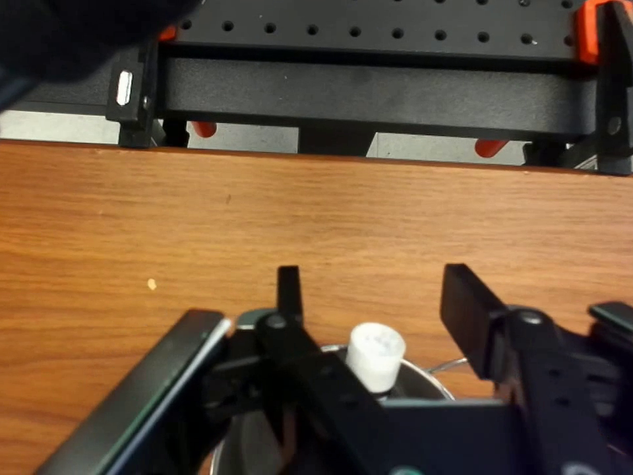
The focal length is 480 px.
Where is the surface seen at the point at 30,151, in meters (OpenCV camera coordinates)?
(-0.157, -0.047, 0.258)

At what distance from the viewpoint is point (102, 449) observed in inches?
3.01

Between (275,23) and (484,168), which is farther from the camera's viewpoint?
(275,23)

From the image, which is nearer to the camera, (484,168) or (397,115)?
(484,168)

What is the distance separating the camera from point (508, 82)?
11.89 inches

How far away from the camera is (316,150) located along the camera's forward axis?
32.2 cm

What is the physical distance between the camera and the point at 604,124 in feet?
0.885

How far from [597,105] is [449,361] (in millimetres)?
165

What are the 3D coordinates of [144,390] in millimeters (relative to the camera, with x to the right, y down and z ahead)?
(-33, 29, 91)

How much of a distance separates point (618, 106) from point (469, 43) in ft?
0.287

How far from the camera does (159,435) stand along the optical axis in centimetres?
8.7

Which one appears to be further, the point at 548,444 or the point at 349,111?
the point at 349,111

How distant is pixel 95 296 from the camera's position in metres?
0.247

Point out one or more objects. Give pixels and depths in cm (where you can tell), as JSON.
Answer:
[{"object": "thin wire handle", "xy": [448, 365]}, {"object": "marker", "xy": [376, 357], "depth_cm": 15.5}]

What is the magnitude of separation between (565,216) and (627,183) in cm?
4.0

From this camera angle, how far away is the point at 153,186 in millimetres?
258

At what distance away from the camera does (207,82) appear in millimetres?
294

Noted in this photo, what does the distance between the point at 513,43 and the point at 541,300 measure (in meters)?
0.152
